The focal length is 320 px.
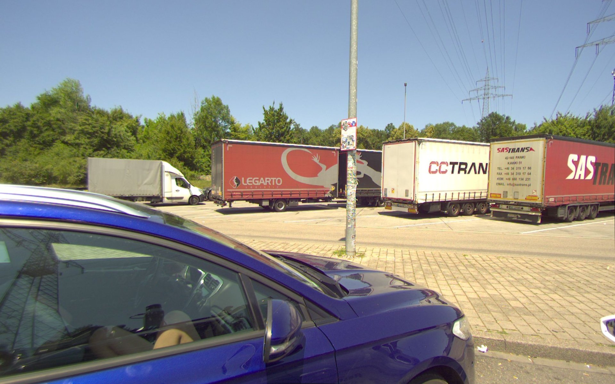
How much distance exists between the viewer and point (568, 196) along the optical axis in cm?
1573

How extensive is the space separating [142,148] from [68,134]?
305 inches

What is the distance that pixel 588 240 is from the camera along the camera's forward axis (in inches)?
390

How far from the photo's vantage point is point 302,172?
19814 millimetres

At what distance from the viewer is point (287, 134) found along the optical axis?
43958 mm

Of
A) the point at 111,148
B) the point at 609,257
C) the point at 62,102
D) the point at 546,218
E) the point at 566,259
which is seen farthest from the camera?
the point at 62,102

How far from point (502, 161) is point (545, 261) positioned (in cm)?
1111

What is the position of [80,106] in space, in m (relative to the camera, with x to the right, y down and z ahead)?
(-29.70, -10.95, 40.88)

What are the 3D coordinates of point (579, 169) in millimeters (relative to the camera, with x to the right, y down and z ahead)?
(13863, -1230, 16224)

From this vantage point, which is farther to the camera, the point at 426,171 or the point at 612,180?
the point at 612,180

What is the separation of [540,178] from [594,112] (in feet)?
104

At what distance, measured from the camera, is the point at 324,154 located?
2052 centimetres

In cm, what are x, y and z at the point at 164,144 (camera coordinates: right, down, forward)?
(-1676, -558, 3647)

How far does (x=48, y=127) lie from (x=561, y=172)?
55003mm

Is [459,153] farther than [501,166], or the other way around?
[459,153]

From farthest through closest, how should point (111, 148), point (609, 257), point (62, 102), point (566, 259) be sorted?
point (62, 102)
point (111, 148)
point (609, 257)
point (566, 259)

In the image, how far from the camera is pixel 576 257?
23.4 feet

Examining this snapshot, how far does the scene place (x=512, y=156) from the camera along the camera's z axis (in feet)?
49.9

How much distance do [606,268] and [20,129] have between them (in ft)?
172

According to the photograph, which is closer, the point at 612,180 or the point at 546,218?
the point at 546,218

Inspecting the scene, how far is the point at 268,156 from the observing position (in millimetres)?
18604

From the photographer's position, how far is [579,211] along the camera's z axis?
54.7 ft

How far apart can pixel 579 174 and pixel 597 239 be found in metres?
7.67
